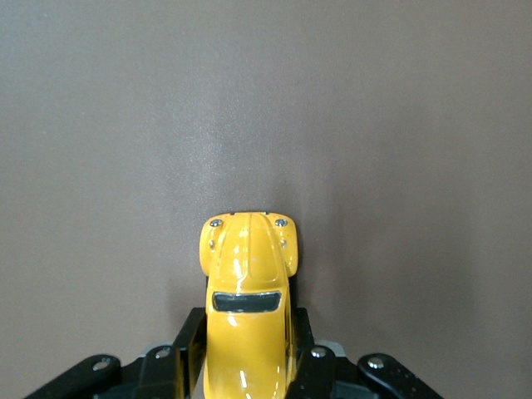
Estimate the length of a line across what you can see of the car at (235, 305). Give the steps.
Physical size ≈ 3.8 cm
Edge pixels: (205, 305), (291, 305)
Apparent size = 291 - 205 = 86 px
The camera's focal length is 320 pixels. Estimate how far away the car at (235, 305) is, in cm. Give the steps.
Depth = focal length · physical size / apparent size = 320 · 3.8 / 86 = 14.1 cm
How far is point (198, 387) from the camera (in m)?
0.16
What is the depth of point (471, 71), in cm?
15.7
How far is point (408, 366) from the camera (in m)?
0.16
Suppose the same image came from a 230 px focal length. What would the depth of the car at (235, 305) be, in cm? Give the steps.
Depth = focal length · physical size / apparent size = 230 · 3.8 / 86 = 10.2 cm
